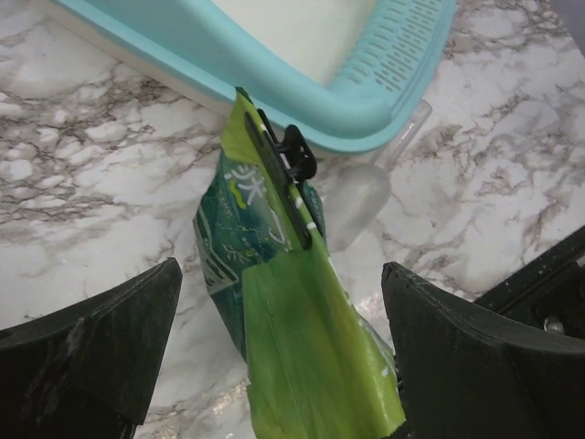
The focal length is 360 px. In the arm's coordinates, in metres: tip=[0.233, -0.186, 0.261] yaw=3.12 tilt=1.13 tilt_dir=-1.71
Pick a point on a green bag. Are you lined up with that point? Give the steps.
Green bag: pixel (322, 374)
Where the gripper would land if it went straight down: (247, 287)
Offset right in the picture: about 0.043 m
Offset up in the picture: about -0.055 m
Picture right, in the arm's axes = (cos(yaw), sin(yaw)) = (cos(3.12), sin(3.12)) = (-1.000, 0.022)
Picture up, in the arm's axes = (-sin(yaw), cos(yaw)) = (-0.022, -1.000)
Move = offset right * picture right + offset up * picture up = 0.043 * (-1.000, 0.022) + (-0.055) * (-0.022, -1.000) = (-0.042, 0.056) m
Goal = tip + move = (0.233, -0.186) + (-0.042, 0.056) = (0.191, -0.130) m
Distance to move = sqrt((-0.042)^2 + 0.056^2) = 0.070 m
Lined up (within 0.02 m)? 0.070 >= 0.02, so no
